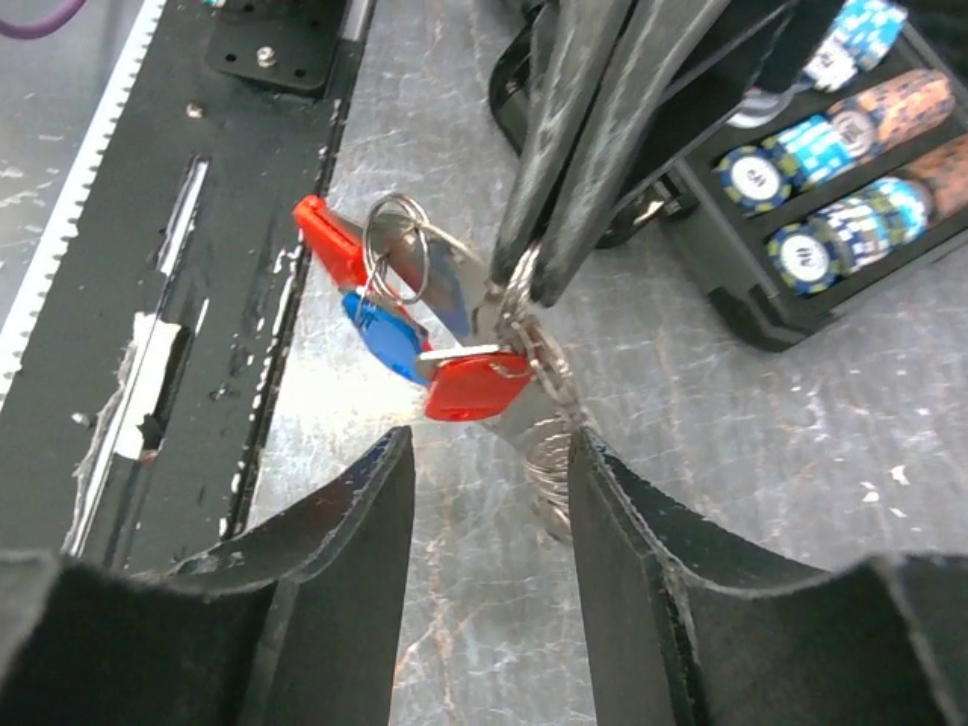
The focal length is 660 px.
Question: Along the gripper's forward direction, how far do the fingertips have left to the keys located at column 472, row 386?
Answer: 0.014 m

